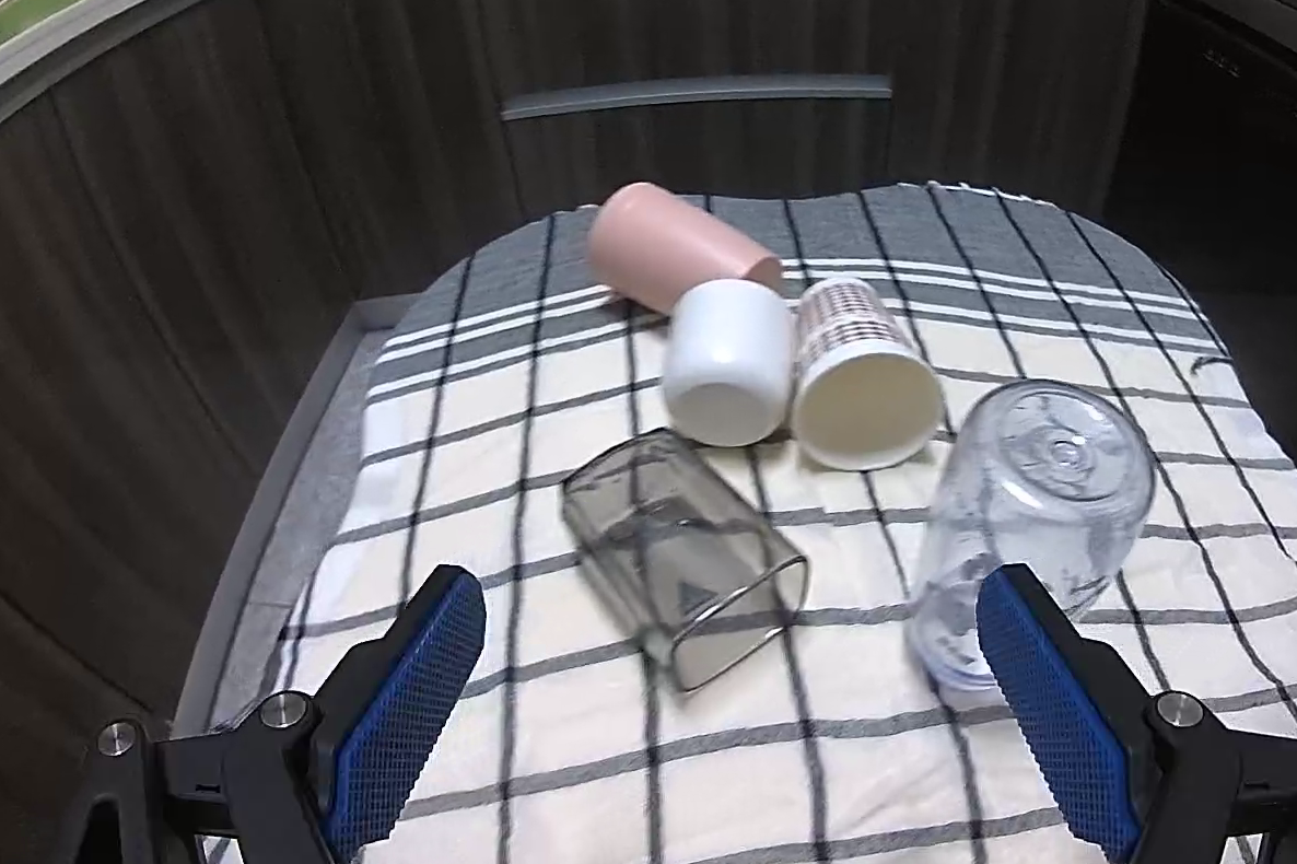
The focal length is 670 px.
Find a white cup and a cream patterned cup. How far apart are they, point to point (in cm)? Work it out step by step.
White cup: pixel (726, 364), depth ≈ 31.4 cm
Cream patterned cup: pixel (865, 385), depth ≈ 30.6 cm
Offset in the image plane ≈ 6.5 cm
Depth offset = 31.4 - 30.6 = 0.8 cm
Straight-line distance = √(offset in the image plane² + depth offset²) = √(6.5² + 0.8²) = 6.5 cm
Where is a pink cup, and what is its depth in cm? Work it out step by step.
Position in the image: (678, 249)
Edges: (657, 314), (708, 212)
Apparent size = √((708 - 657)² + (314 - 212)²) = 114 px
True size ≈ 6.9 cm
Depth = focal length · true size / apparent size = 670 · 6.9 / 114 = 40.6 cm
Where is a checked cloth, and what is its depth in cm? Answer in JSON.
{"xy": [738, 794], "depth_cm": 22.1}
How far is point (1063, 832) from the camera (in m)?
0.194
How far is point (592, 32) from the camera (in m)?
0.849
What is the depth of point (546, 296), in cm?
45.3
